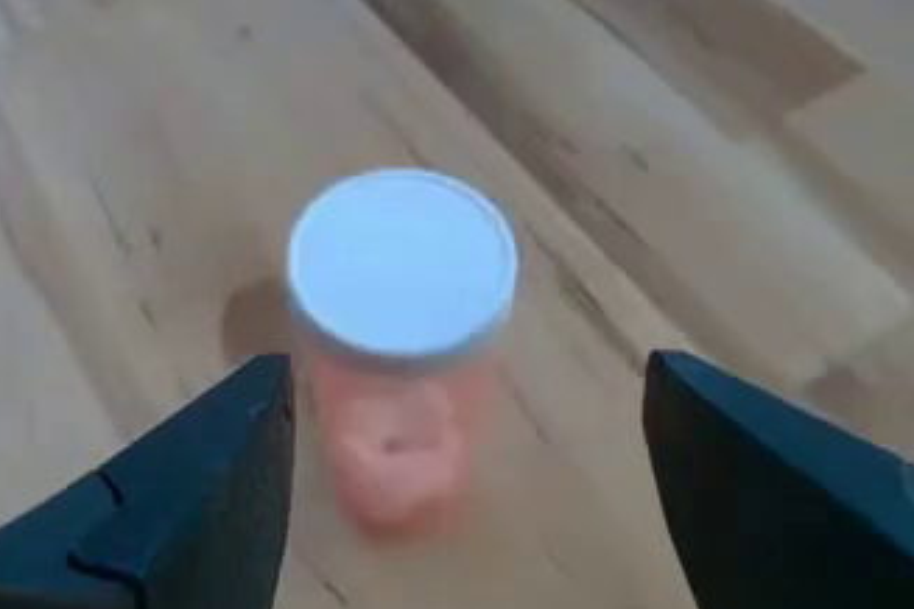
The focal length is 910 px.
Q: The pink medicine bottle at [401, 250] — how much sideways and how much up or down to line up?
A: Slide 0.4 in to the left and 0.7 in up.
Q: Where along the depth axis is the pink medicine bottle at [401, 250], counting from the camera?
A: Roughly 4.2 in from the viewpoint.
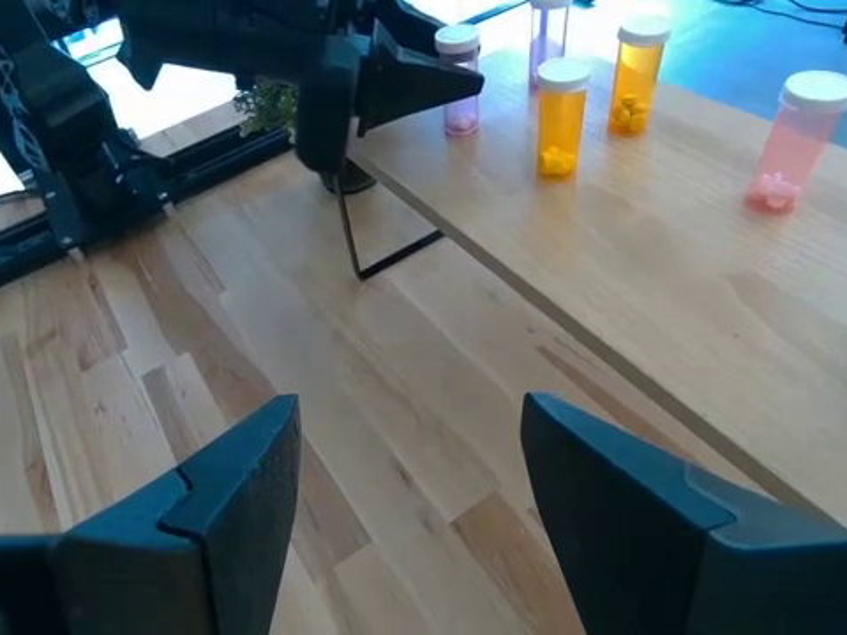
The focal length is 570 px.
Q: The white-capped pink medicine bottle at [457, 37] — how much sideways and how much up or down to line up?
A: Slide 1.7 in to the right and 3.7 in up.
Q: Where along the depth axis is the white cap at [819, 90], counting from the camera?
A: Roughly 9.5 in from the viewpoint.
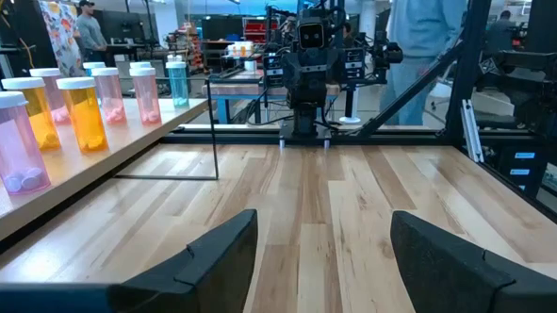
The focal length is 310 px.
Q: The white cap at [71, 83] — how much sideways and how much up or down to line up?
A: Slide 7.9 in to the left and 1.5 in up.
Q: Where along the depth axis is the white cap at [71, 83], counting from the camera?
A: Roughly 9.8 in from the viewpoint.
